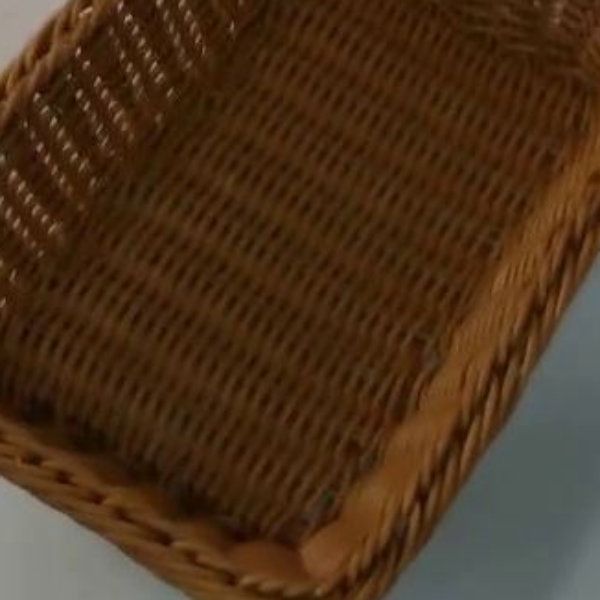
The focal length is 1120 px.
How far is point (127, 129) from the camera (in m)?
0.410
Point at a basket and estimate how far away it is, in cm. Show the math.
Pixel: (234, 269)
Edge pixels: (39, 33), (543, 344)
Apparent size = √((543 − 39)² + (344 − 33)²) = 592 px
True size ≈ 19.4 cm
Distance = focal length × true size ÷ apparent size = 1120 × 19.4 ÷ 592 = 36.7 cm
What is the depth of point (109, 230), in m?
0.408
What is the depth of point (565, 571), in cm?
38.7
